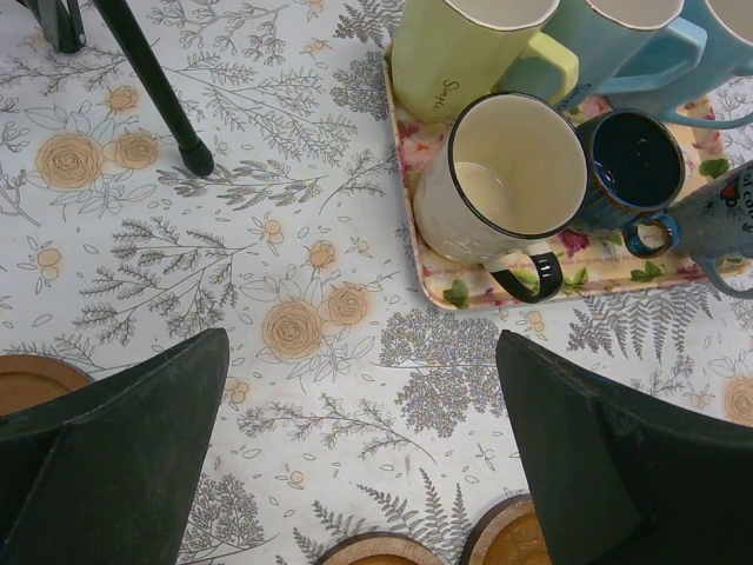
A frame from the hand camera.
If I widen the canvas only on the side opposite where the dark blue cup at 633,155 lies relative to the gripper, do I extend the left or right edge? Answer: left
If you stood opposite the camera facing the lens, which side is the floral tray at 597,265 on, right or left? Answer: left
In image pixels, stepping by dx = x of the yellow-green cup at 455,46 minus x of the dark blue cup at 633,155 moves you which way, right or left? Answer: left
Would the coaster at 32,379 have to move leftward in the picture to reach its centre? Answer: no
